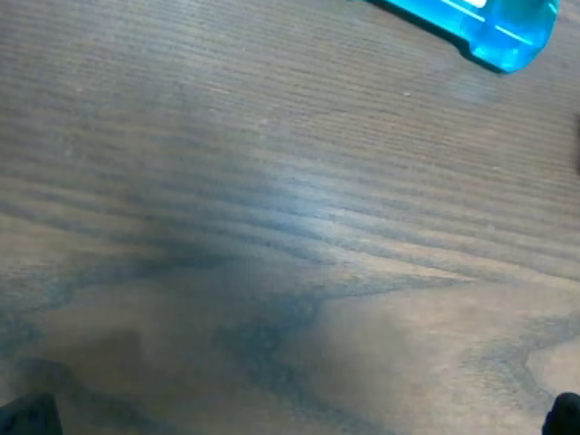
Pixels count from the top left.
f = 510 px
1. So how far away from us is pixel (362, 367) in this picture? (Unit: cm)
It's roughly 19.2 cm from the lens.
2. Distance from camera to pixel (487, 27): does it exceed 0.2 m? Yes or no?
yes
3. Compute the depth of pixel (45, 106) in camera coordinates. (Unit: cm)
Looks like 20.0 cm.
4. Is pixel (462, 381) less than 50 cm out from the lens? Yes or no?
yes
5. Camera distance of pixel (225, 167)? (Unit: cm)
That's 21.0 cm.
